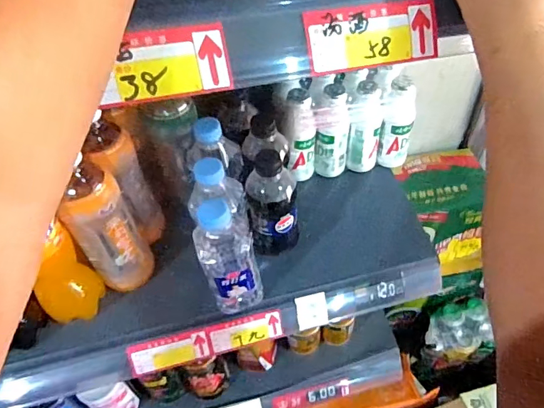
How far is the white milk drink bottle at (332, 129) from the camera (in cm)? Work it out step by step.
Opposite edges: (333, 82), (333, 178)
Real size: about 14.1 cm
Apparent size = 178 - 82 = 96 px
Focal length: about 450 px
Depth = focal length * real size / apparent size = 450 * 14.1 / 96 = 66.1 cm
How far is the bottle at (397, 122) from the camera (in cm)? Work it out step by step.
Opposite edges: (404, 74), (392, 171)
Real size: about 14.5 cm
Apparent size = sqrt((404 - 392)^2 + (171 - 74)^2) = 98 px
Depth = focal length * real size / apparent size = 450 * 14.5 / 98 = 66.6 cm
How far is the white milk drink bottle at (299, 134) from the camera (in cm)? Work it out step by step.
Opposite edges: (293, 88), (306, 181)
Real size: about 13.4 cm
Apparent size = sqrt((306 - 293)^2 + (181 - 88)^2) = 94 px
Depth = focal length * real size / apparent size = 450 * 13.4 / 94 = 64.1 cm
